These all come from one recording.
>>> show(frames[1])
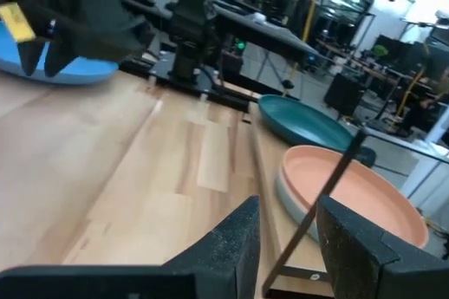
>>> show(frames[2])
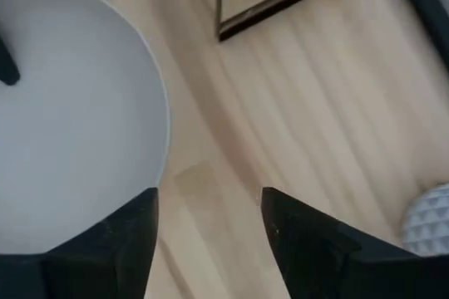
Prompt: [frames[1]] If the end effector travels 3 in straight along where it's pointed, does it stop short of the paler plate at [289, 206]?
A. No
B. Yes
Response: B.

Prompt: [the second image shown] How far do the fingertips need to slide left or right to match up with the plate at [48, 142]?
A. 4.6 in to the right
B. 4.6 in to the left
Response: B.

